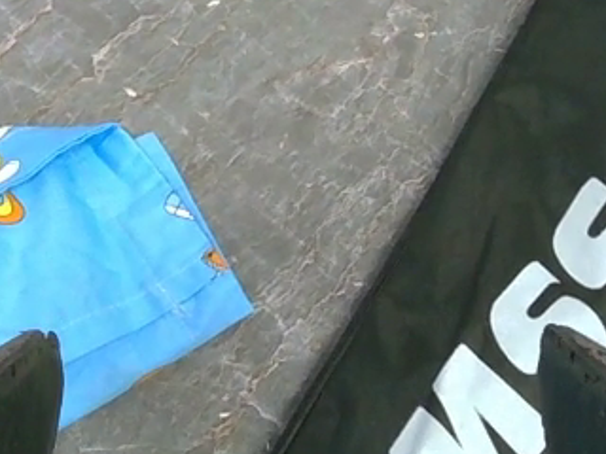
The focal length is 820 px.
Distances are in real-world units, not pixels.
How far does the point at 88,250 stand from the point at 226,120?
8.8cm

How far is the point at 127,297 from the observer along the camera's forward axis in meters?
0.336

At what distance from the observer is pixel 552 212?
347 millimetres

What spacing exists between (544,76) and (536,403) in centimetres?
14.4

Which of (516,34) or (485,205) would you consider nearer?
(485,205)

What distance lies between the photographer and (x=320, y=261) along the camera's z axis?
36.0cm

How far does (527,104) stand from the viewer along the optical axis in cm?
36.1

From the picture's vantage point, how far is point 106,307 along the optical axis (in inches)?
12.99

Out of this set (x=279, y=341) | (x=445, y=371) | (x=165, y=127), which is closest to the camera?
(x=445, y=371)

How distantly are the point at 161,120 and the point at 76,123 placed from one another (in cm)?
3.8

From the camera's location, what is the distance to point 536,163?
1.158ft

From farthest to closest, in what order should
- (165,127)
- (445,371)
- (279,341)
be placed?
1. (165,127)
2. (279,341)
3. (445,371)

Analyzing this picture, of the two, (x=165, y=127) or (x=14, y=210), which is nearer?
(x=14, y=210)

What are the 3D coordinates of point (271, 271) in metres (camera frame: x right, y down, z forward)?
(-0.014, 0.020, 0.357)

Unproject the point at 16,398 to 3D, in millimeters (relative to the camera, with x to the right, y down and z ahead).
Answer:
(-44, 26, 124)

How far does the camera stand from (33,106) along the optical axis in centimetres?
37.4

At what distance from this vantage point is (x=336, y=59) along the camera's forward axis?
0.388m

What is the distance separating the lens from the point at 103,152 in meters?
0.360

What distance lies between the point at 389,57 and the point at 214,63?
0.269 ft

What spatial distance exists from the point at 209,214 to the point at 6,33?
0.130 m

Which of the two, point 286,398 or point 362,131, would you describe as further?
point 362,131

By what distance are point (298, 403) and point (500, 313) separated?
3.60 inches

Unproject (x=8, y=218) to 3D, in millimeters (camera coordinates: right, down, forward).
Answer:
(-120, -3, 334)
